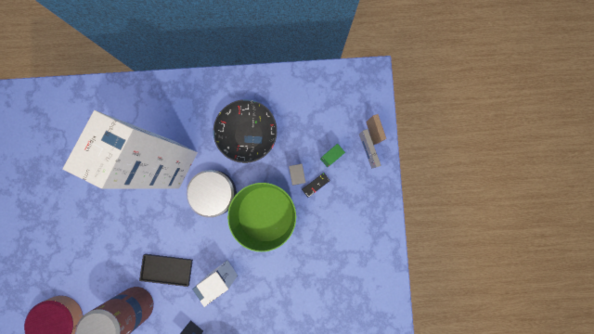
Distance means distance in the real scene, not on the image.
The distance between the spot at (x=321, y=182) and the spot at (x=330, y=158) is 0.064 m.
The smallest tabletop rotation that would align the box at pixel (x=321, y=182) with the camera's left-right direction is 37 degrees.
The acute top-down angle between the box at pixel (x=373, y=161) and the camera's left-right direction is 70 degrees.
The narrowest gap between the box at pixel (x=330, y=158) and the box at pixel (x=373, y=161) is 0.045 m.
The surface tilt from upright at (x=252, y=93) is 90 degrees.
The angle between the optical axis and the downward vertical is 4 degrees.
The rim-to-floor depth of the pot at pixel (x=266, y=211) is 0.064 m.
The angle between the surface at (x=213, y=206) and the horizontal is 0 degrees.
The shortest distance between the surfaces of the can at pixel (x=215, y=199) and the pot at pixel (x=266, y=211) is 0.007 m.
